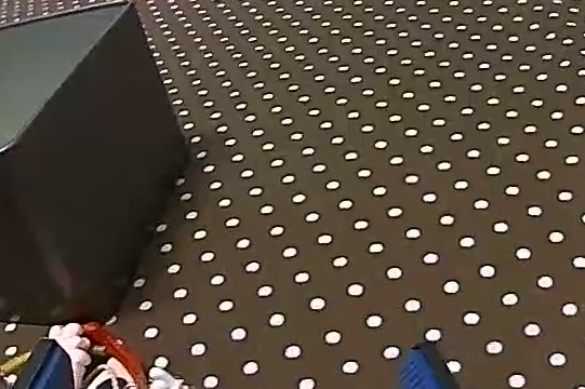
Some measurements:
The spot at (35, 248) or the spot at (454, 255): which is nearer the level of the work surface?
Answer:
It's the spot at (454, 255).
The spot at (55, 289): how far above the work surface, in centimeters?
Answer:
Its height is 1.8 centimetres.
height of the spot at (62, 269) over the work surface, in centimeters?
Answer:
It's 2.5 centimetres up.
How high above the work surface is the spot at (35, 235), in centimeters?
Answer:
Its height is 4.0 centimetres.
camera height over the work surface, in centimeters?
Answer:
The camera is at 14.2 centimetres.
